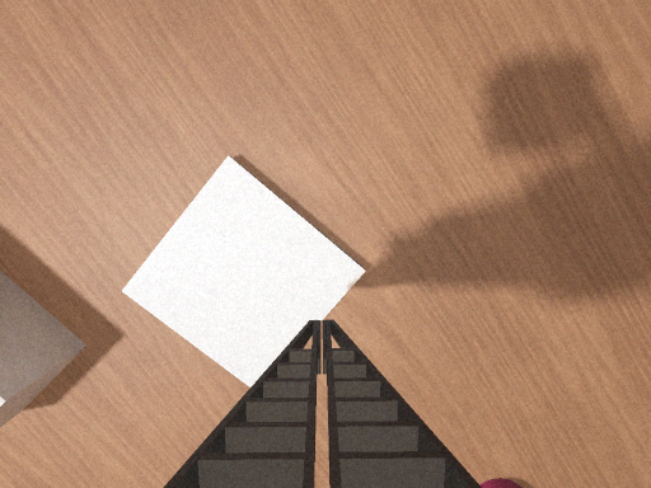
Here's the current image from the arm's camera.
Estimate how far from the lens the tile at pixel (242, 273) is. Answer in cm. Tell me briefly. Looks like 16.8 centimeters.
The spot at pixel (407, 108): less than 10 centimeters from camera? Nope.
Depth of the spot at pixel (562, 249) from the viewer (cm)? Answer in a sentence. The depth is 17.7 centimeters.
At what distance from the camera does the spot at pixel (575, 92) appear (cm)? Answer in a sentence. The depth is 16.5 centimeters.
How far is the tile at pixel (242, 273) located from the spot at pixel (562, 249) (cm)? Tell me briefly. 15.8 centimeters
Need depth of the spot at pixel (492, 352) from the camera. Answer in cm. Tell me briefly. Close to 18.5 centimeters.
